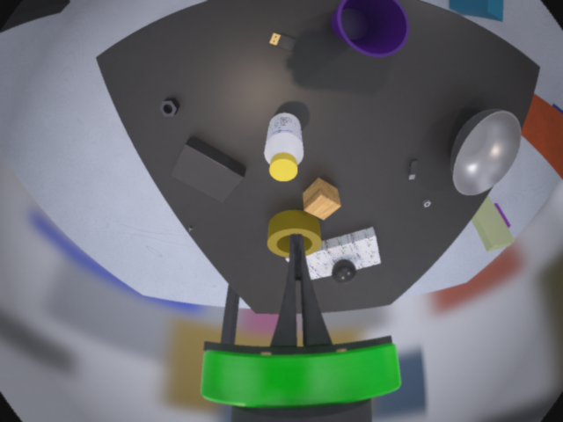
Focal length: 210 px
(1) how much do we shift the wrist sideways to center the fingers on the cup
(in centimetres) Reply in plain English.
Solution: Best guess: 9.5 centimeters to the right.
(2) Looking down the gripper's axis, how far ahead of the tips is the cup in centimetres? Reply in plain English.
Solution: I'd say 17.6 centimeters.
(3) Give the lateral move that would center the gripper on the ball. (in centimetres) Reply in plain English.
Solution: Best guess: 14.4 centimeters to the right.
